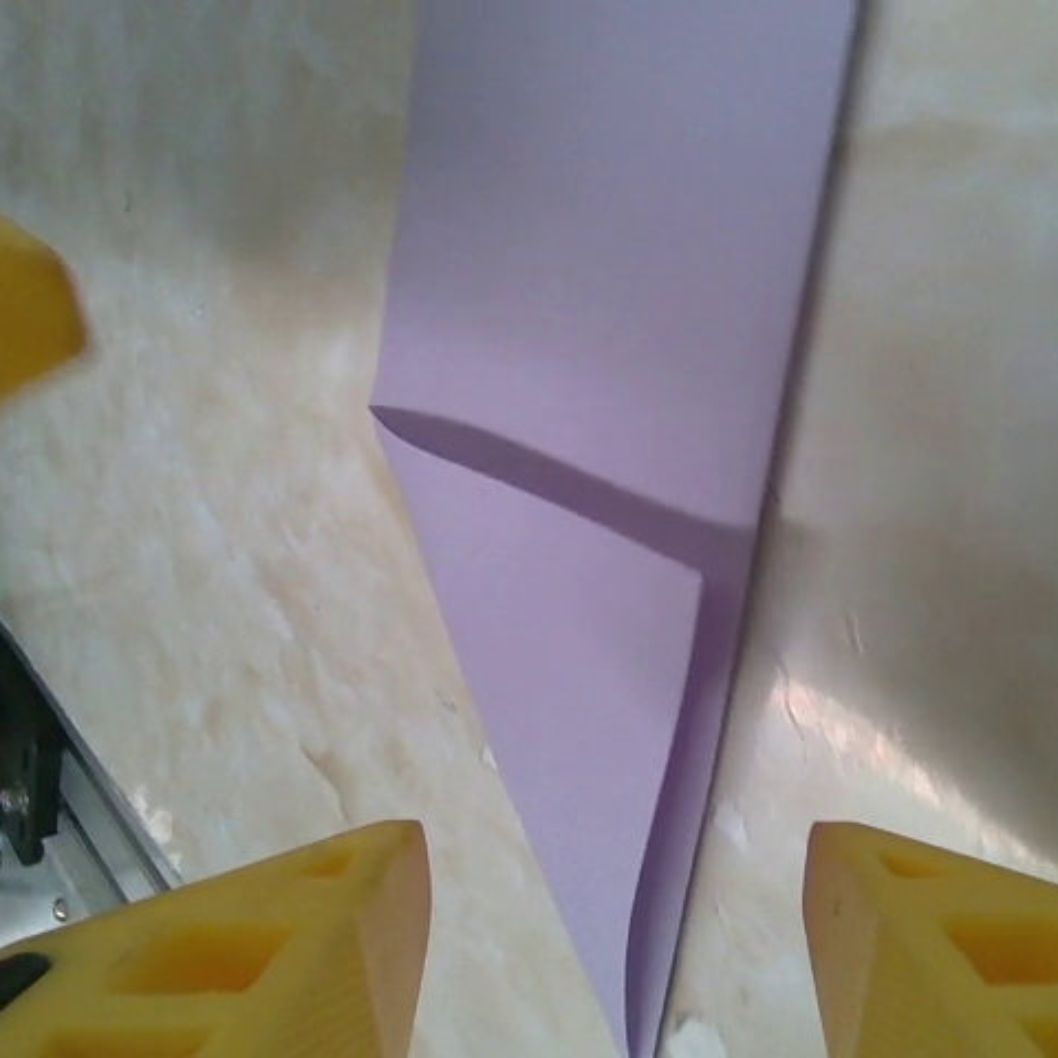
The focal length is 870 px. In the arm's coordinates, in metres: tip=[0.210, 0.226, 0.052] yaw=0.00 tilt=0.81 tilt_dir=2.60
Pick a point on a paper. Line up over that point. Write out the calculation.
Paper: pixel (620, 159)
Going straight down, the gripper lands at: (811, 769)
Offset right in the image ≈ -0.034 m
Offset up in the image ≈ 0.093 m
Image right, in the arm's axes = (cos(yaw), sin(yaw)) = (cos(0.00), sin(0.00)) = (1.000, 0.000)
Image up, in the arm's axes = (-sin(yaw), cos(yaw)) = (0.000, 1.000)
Move = offset right * image right + offset up * image up = -0.034 * (1.000, 0.000) + 0.093 * (0.000, 1.000) = (-0.034, 0.093) m
Goal = tip + move = (0.210, 0.226) + (-0.034, 0.093) = (0.176, 0.319) m
Length of the move = sqrt((-0.034)^2 + 0.093^2) = 0.099 m
Lined up before moving (within 0.02 m)? 0.099 >= 0.02, so no
